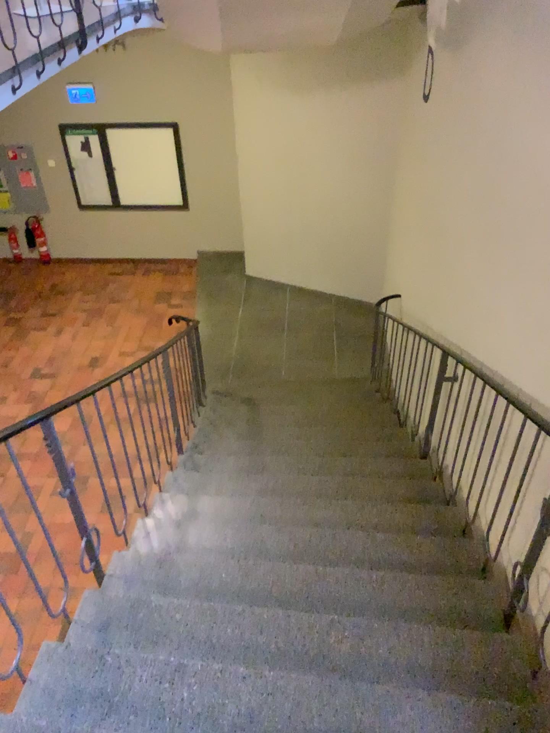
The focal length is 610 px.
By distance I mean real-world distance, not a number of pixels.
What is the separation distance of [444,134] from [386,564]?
2.80m

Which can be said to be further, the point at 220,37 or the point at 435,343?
the point at 220,37

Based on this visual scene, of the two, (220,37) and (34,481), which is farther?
(220,37)

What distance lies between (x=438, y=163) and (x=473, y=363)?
1.80 metres

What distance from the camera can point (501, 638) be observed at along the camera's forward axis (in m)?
2.23

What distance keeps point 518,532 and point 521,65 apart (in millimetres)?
1927

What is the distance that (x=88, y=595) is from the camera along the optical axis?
90.7 inches

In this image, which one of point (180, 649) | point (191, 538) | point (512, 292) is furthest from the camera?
point (191, 538)

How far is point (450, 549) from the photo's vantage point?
282 cm

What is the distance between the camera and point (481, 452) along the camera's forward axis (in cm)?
290

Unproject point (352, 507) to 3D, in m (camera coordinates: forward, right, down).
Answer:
(3.28, 0.42, 0.79)

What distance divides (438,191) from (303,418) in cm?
194

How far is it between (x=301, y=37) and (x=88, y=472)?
3347 millimetres

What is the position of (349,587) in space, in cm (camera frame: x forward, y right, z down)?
(250, 31, 93)

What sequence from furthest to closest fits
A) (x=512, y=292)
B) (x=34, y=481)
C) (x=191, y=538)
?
1. (x=191, y=538)
2. (x=512, y=292)
3. (x=34, y=481)

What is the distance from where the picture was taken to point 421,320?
15.2ft

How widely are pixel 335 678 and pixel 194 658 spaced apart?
459mm

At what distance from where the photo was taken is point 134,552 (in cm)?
273

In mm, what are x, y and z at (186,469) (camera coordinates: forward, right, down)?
(3803, -544, 689)

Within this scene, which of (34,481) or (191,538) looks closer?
(34,481)

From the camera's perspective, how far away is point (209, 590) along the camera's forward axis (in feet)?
7.97

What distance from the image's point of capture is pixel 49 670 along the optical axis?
192cm

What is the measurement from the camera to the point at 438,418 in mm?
3801
